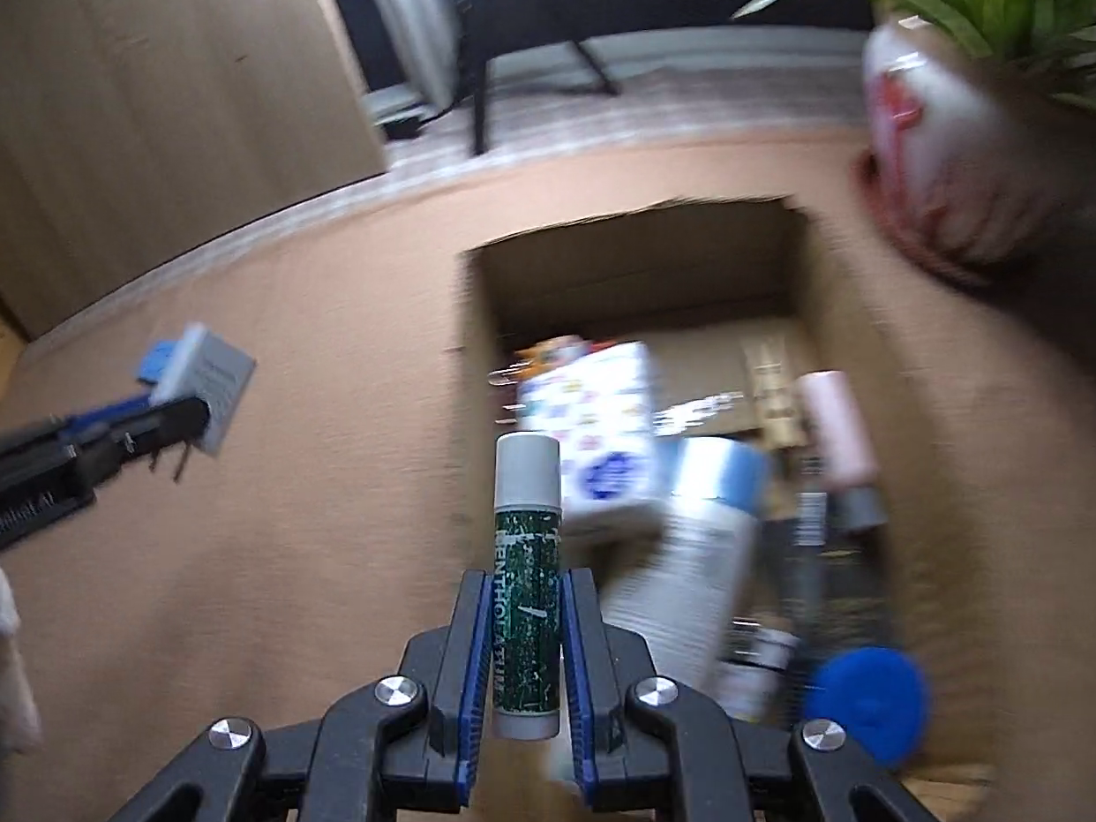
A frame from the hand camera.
From the camera's point of view, is the pink tube at [840, 426] or the blue cap at [866, 703] farther away? the pink tube
How wide does the green lip balm tube at [524, 585] measure? roughly 0.015 m
If you measured straight from the green lip balm tube at [524, 585] to the pink tube at [840, 426] with a ruler, what would you get? roughly 0.165 m
I want to know how far the charger at [209, 382] is from the camera. roughly 0.204 m
Which has more distance from the camera: the green lip balm tube at [524, 585] or the white printed carton at [598, 409]? the white printed carton
Tell me which of the open cardboard box at [474, 328] and the white tube at [689, 557] sits nearer to the lens. the white tube
